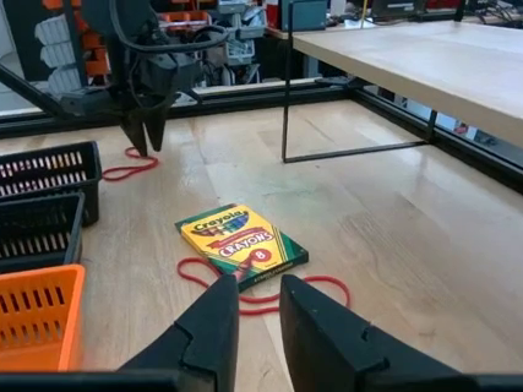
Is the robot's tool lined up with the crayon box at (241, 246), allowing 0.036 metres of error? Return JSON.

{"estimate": false}

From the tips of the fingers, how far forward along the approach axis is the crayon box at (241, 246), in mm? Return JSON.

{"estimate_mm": 211}

